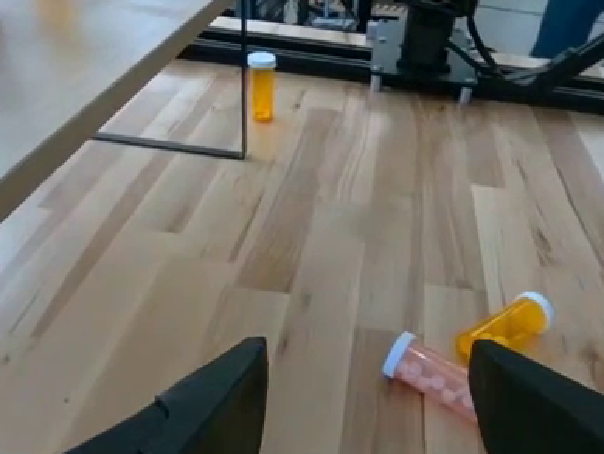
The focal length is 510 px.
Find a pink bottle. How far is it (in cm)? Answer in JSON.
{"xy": [416, 366], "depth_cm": 27.8}
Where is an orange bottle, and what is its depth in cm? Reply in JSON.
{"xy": [524, 319], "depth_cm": 31.3}
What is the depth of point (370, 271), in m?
0.36
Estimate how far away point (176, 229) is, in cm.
37.4
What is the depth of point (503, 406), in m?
0.09
